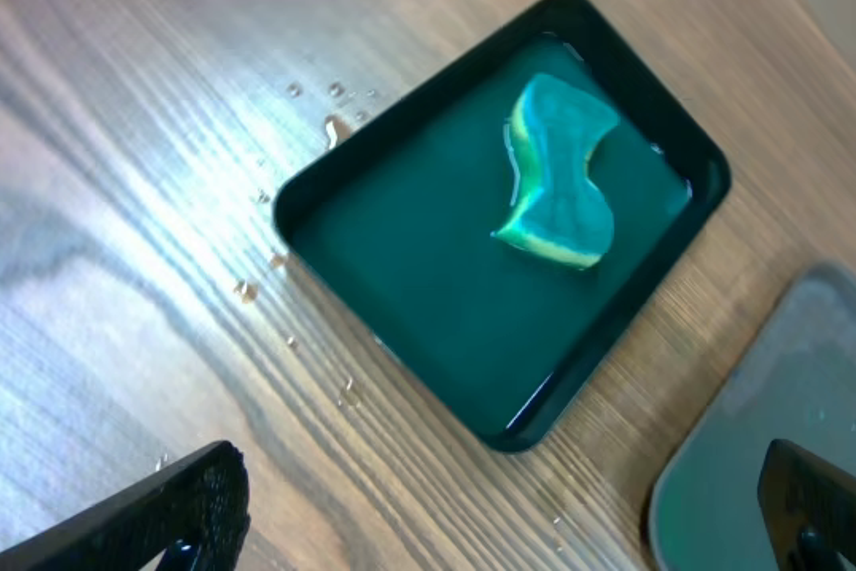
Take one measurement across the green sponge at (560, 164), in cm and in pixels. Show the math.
True size ≈ 11.7 cm
Edge pixels: (550, 258), (570, 86)
Apparent size = sqrt((570 - 550)^2 + (258 - 86)^2) = 173 px
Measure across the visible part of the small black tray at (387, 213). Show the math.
True size ≈ 18.8 cm
Edge pixels: (409, 94), (630, 320)
Apparent size = sqrt((630 - 409)^2 + (320 - 94)^2) = 316 px
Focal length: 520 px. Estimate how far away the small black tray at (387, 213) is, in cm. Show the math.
Distance = focal length * true size / apparent size = 520 * 18.8 / 316 = 30.9 cm
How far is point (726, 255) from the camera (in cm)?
40.3
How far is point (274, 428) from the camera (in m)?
0.266
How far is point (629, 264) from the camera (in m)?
0.361
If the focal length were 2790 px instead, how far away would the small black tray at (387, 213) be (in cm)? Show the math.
Distance = focal length * true size / apparent size = 2790 * 18.8 / 316 = 166.0 cm
